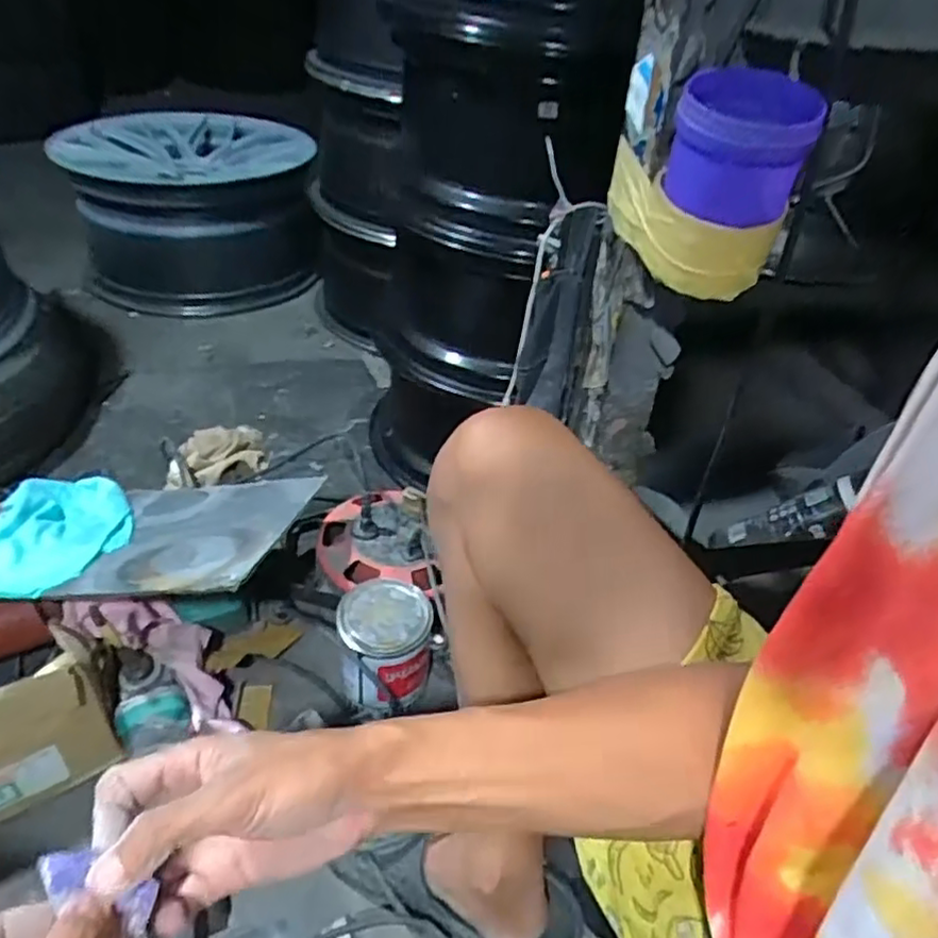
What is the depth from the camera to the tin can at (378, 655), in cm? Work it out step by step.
Edge pixels: (379, 579), (379, 715)
Real size across the view ~ 15.4 cm
Size in pixels = 715 - 579 = 136 px
Focal length ~ 700 px
Depth = focal length * real size / size in pixels = 700 * 15.4 / 136 = 79.3 cm
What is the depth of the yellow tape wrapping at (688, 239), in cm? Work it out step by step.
Edge pixels: (607, 195), (763, 266)
Real size across the view ~ 11.4 cm
Size in pixels = sqrt((763 - 607)**2 + (266 - 195)**2) = 171 px
Depth = focal length * real size / size in pixels = 700 * 11.4 / 171 = 46.7 cm
